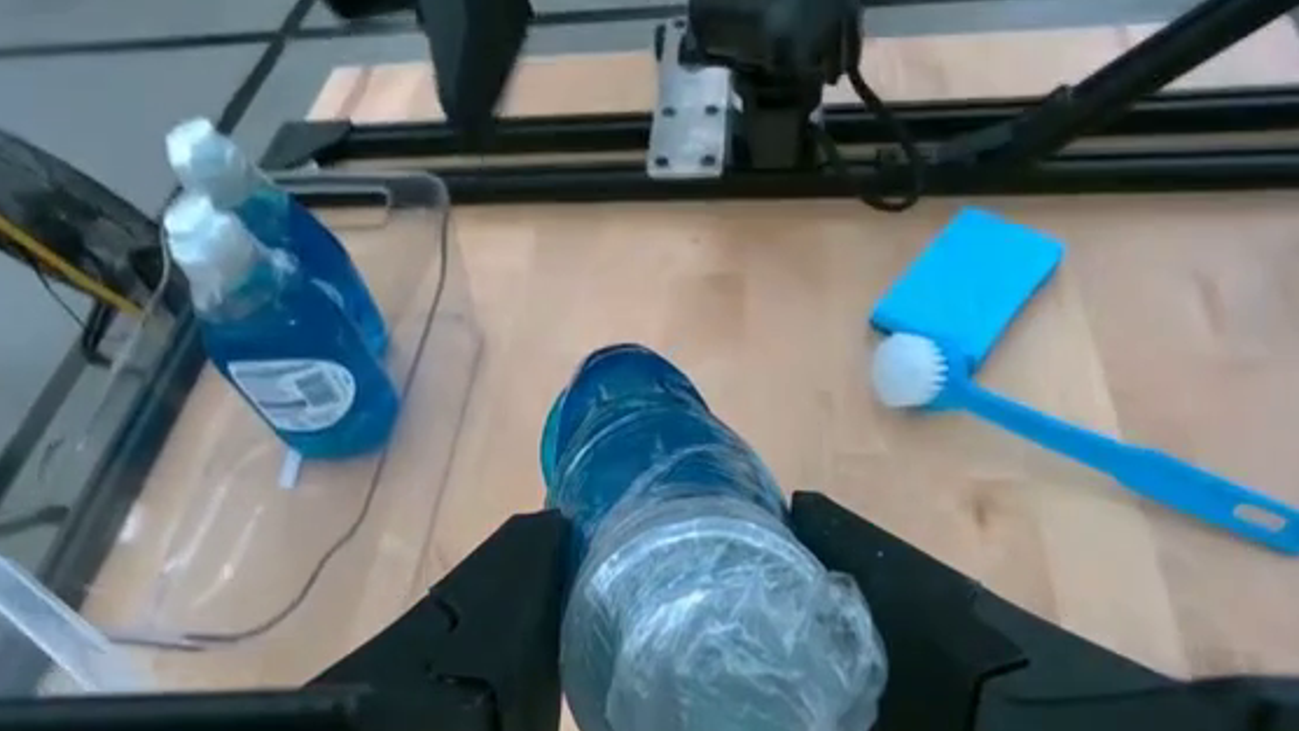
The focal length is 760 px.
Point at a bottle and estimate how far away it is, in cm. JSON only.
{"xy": [283, 346], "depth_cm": 36.1}
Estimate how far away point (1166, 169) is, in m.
0.454
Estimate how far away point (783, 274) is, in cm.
46.9
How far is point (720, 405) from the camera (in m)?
0.421
